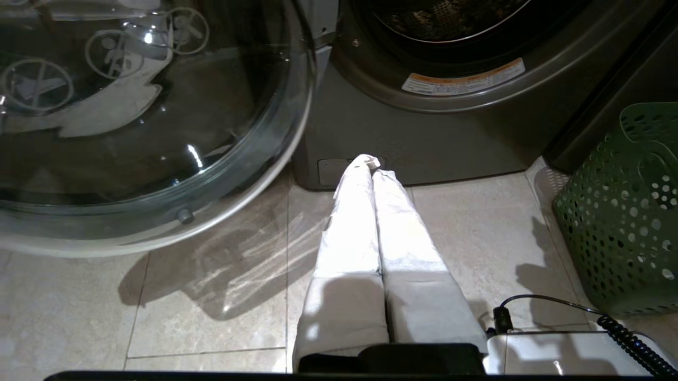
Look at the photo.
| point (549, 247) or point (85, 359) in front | point (85, 359) |
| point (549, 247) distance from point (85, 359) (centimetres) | 107.8 |
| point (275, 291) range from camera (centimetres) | 78.8 |
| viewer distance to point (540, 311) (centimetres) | 77.0 |
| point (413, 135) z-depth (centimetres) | 75.2 |
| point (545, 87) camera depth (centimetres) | 68.5 |
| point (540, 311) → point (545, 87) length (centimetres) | 48.5 |
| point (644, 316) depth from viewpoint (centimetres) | 75.6 |
